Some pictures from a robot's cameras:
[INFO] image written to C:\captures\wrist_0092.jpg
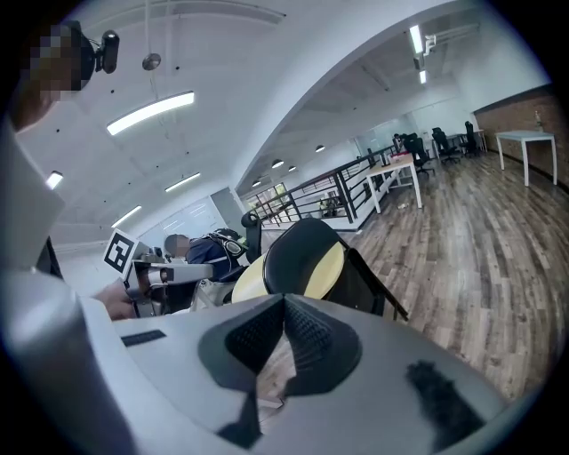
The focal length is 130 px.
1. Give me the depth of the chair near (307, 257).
0.50 metres
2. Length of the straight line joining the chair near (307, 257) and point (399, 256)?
1.24 metres
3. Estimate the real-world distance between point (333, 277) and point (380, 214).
2.21 metres
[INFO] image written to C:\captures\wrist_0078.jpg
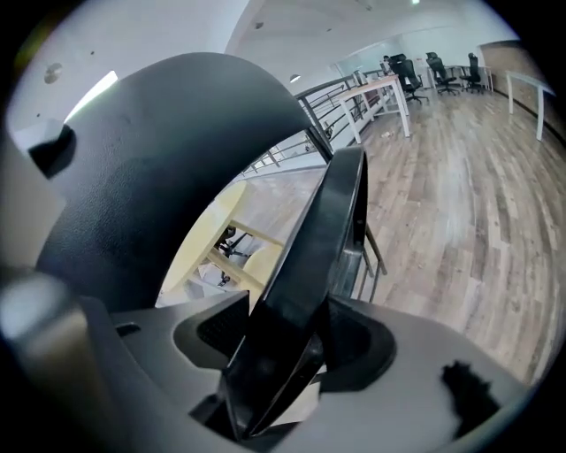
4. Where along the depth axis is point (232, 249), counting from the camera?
1.46 metres
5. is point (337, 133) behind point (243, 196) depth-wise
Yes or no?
yes
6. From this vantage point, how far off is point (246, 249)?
1.59 metres
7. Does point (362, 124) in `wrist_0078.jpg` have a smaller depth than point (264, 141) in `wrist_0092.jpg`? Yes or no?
yes
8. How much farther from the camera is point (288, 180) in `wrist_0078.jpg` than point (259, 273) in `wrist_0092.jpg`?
1.49 metres
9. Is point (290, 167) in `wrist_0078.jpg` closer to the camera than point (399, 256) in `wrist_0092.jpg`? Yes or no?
no
